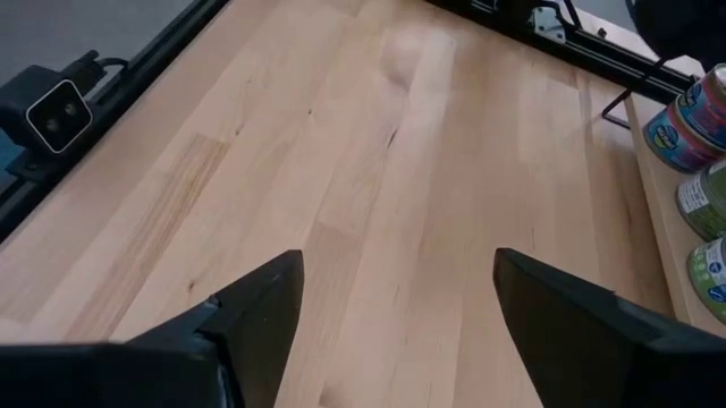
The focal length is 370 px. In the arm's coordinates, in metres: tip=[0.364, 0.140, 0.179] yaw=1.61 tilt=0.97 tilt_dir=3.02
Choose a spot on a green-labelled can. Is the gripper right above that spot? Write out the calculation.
Green-labelled can: pixel (707, 273)
Where the gripper would land: (314, 372)
Error right in the image ≈ 0.328 m
Error up in the image ≈ 0.082 m
Image right, in the arm's axes = (cos(yaw), sin(yaw)) = (cos(1.61), sin(1.61)) = (-0.039, 0.999)
Image up, in the arm's axes = (-sin(yaw), cos(yaw)) = (-0.999, -0.039)
Move = error right × image right + error up × image up = 0.328 × (-0.039, 0.999) + 0.082 × (-0.999, -0.039) = (-0.095, 0.324) m
New position = tip + move = (0.364, 0.140) + (-0.095, 0.324) = (0.269, 0.464) m
Distance to move = √((-0.095)² + 0.324²) = 0.338 m
Lined up (within 0.02 m)? 0.338 ≥ 0.02, so no
